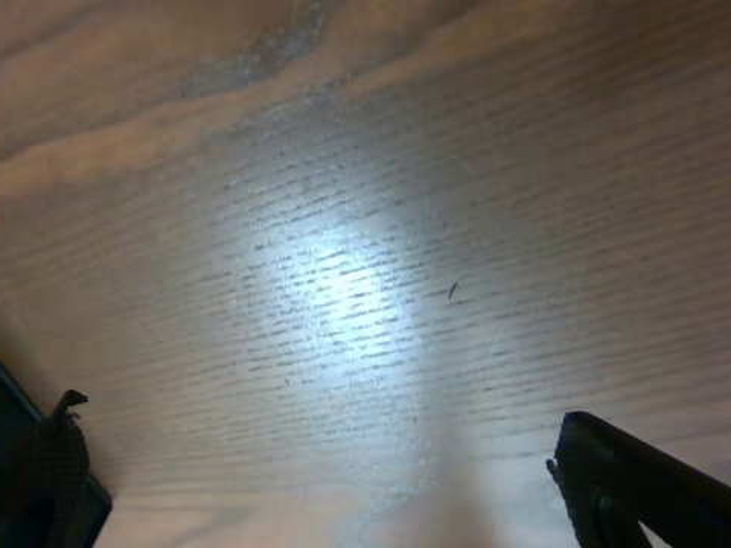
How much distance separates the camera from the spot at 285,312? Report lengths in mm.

around 188 mm

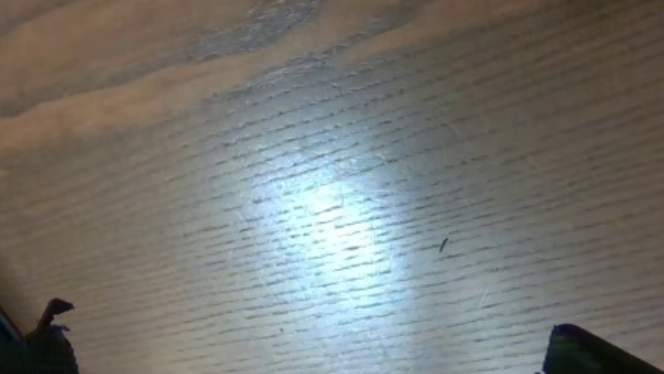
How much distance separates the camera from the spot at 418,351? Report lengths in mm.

around 208 mm

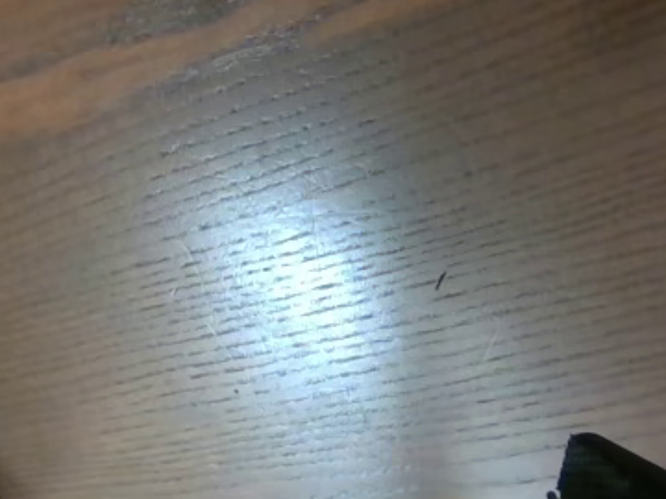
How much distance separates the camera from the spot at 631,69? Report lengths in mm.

around 147 mm

